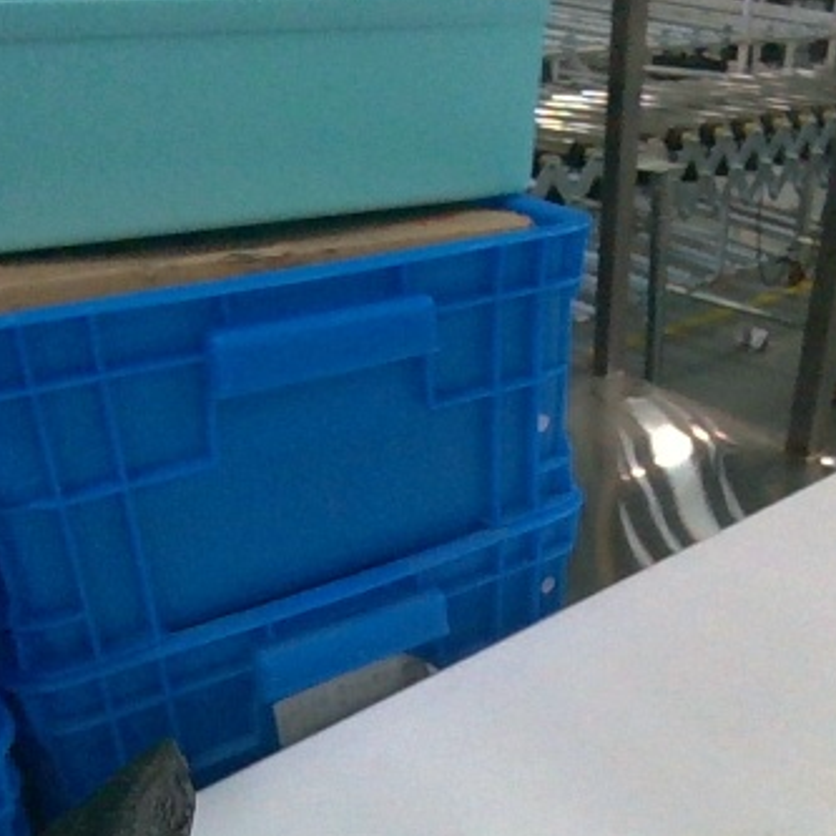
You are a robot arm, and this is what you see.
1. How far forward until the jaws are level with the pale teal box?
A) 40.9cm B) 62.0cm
A) 40.9cm
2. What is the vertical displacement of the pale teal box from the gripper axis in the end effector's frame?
up: 1.5cm
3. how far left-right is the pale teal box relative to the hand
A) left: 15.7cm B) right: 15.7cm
A) left: 15.7cm
